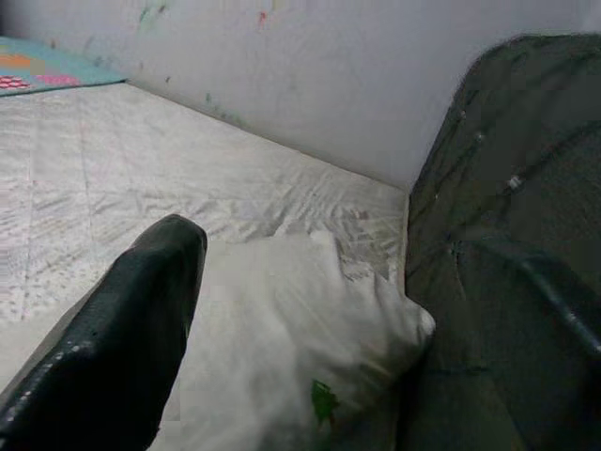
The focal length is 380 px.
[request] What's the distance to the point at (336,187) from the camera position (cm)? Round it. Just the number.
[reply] 119
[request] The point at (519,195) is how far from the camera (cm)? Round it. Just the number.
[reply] 46
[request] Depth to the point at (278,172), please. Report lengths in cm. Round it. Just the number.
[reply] 118
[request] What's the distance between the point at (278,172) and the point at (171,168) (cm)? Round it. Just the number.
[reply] 32
